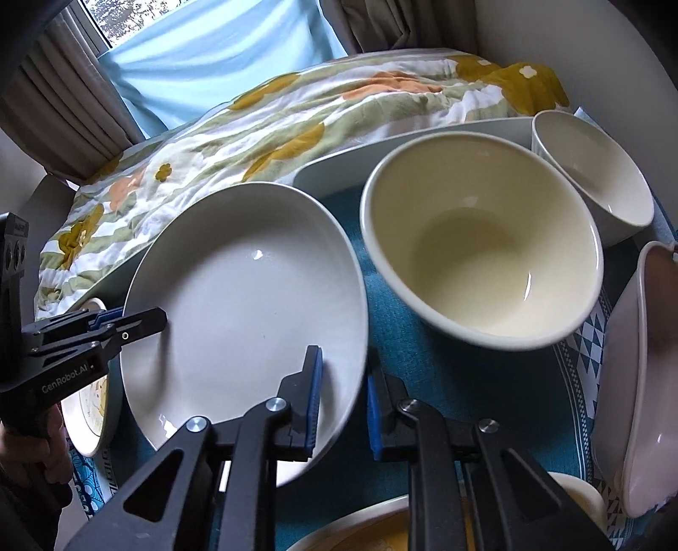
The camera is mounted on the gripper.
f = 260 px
### What distance separates the spot at pixel column 269, row 101 from the camera?
25.0 inches from the camera.

### Report the point-to-point distance between the spot at pixel column 294, row 222 and the spot at pixel column 326, row 343.
That's roughly 2.7 inches.

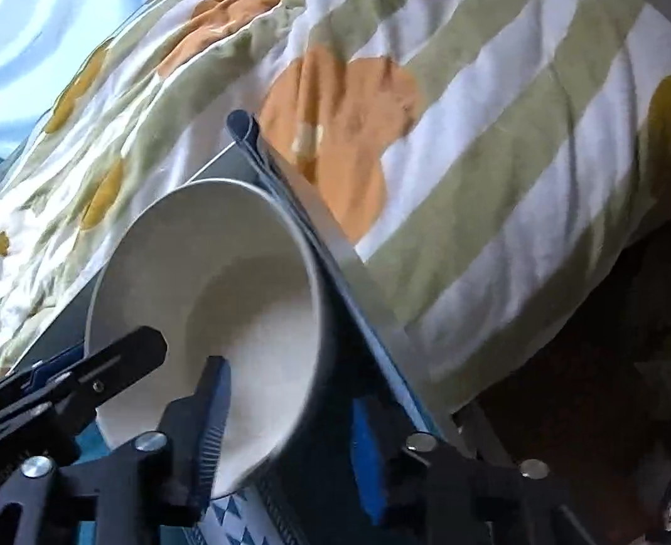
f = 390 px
### What distance separates the spot at pixel column 295, row 470 from the camera?
6.1 inches from the camera.

### Report the point-to-point distance between the spot at pixel column 424, row 434 and the spot at pixel column 295, row 470.
That's roughly 3.7 inches.

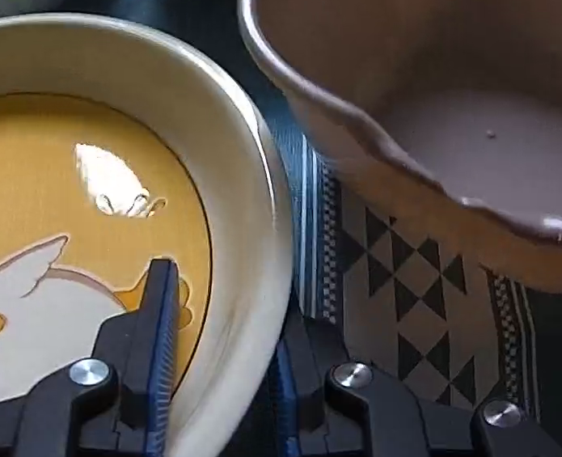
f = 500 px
### What distance separates the spot at pixel column 59, row 322 from the camera?
4.9 inches from the camera.

### Report the point-to-point distance between the spot at pixel column 239, row 313 and the spot at pixel column 207, row 161.
That's roughly 2.0 inches.

